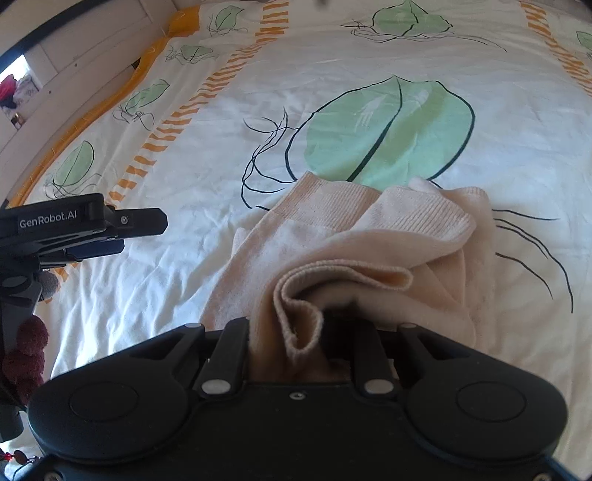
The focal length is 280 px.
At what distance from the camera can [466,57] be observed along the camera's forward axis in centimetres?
35.8

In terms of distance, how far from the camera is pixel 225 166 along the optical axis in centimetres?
36.6

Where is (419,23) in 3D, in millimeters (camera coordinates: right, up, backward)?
(321, 583, -511)

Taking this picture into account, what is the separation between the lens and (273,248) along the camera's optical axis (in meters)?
0.232

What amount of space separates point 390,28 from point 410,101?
0.433 meters

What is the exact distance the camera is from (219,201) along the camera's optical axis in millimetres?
320

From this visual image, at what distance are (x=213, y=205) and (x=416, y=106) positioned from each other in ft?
0.937

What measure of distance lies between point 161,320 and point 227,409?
0.233 meters

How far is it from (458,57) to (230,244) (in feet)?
1.662

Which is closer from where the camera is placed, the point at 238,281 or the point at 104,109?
the point at 238,281

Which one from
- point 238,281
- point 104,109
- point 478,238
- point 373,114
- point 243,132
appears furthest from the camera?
point 104,109

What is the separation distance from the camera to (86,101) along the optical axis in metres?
0.645

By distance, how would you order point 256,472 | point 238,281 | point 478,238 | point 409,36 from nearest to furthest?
point 256,472 → point 478,238 → point 238,281 → point 409,36

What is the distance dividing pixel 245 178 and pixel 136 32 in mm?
1054

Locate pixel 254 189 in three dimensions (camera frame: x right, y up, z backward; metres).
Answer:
(-0.052, 0.061, -0.317)

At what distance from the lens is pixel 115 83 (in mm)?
725

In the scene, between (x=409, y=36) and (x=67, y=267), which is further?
(x=409, y=36)

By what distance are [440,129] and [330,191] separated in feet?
0.515

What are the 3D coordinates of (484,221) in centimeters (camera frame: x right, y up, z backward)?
(12.5, 1.4, -15.5)

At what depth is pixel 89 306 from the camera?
0.956ft

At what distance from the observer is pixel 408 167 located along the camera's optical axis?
25.6 centimetres

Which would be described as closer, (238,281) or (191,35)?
(238,281)

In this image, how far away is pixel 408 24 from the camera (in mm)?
520
